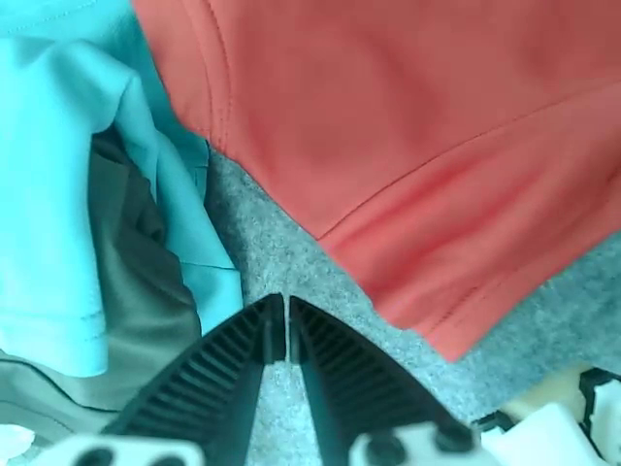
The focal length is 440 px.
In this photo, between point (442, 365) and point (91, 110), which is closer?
point (91, 110)

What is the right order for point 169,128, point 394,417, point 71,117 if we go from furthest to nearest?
1. point 169,128
2. point 71,117
3. point 394,417

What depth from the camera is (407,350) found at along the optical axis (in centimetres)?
19.6

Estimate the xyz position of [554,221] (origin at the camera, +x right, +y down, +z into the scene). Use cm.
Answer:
(9.8, -0.3, 17.2)

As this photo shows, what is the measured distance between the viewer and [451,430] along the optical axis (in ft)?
0.26

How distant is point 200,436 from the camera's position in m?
0.08

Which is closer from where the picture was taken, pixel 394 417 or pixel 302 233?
pixel 394 417

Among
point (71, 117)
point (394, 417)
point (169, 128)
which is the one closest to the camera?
point (394, 417)

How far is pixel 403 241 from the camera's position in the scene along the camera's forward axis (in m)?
0.17

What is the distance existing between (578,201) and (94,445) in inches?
6.96

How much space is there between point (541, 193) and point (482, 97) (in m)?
0.04

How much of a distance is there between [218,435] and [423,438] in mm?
36

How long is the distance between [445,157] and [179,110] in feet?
0.34

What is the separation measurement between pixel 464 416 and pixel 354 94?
149 mm

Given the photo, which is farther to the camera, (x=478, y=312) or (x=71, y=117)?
(x=478, y=312)

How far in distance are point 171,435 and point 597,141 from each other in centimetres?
17.0

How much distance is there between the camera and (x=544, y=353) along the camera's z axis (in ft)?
0.64

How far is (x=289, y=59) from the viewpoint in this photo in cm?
16.9

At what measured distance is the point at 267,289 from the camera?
198 millimetres

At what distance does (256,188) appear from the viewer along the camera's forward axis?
0.19m

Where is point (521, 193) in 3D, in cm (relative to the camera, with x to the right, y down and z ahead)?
(8.4, -1.3, 16.8)

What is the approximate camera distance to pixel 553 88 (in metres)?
0.16

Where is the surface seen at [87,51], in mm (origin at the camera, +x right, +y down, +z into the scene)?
(-68, -56, 141)
